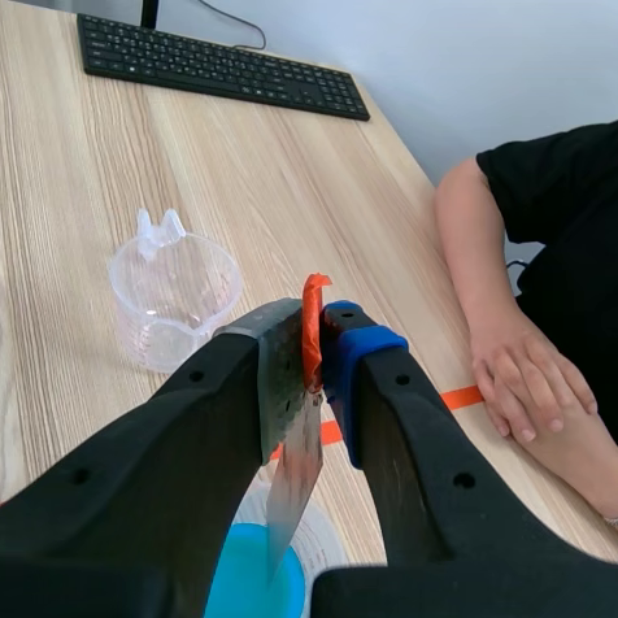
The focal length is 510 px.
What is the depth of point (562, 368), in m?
0.494
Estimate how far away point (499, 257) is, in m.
0.629
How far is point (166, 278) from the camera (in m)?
0.434
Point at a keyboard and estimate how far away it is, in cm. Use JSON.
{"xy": [120, 51], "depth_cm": 64.6}
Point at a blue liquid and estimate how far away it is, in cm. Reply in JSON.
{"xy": [242, 596], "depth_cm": 32.3}
